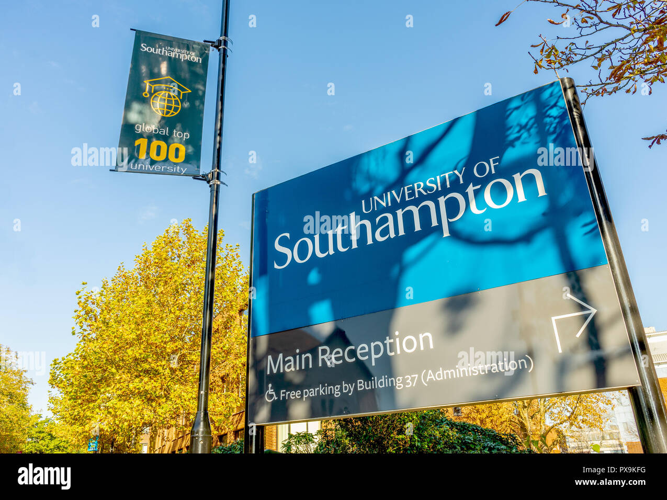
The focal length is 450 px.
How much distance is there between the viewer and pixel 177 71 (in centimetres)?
782

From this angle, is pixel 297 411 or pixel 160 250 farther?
pixel 160 250

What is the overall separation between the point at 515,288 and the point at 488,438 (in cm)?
754

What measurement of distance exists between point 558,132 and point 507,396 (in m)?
2.80

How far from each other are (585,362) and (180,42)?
7.99 metres

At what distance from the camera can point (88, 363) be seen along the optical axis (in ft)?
58.3

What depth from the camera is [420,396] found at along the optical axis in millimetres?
4695

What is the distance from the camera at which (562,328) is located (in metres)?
4.19

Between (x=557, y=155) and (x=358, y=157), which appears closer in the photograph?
(x=557, y=155)

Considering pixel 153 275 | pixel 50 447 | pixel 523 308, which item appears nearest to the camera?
pixel 523 308

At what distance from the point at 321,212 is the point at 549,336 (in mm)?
3203

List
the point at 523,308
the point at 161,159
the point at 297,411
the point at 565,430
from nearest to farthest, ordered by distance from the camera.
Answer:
the point at 523,308 < the point at 297,411 < the point at 161,159 < the point at 565,430

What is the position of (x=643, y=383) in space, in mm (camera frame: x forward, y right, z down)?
(3677, 2541, 1097)

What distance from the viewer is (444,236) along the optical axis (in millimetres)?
5115

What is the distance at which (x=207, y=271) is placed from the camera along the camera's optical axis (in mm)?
6453

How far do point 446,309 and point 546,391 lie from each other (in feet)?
4.13

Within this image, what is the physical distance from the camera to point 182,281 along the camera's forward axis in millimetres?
19098

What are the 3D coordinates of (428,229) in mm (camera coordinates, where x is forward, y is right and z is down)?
(5263, 1114, -237)

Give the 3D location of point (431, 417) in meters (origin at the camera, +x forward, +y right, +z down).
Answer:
(9.75, 2.14, 3.64)

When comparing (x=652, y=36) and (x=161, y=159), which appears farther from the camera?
(x=161, y=159)

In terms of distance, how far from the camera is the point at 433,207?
209 inches

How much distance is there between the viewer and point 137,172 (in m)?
6.95
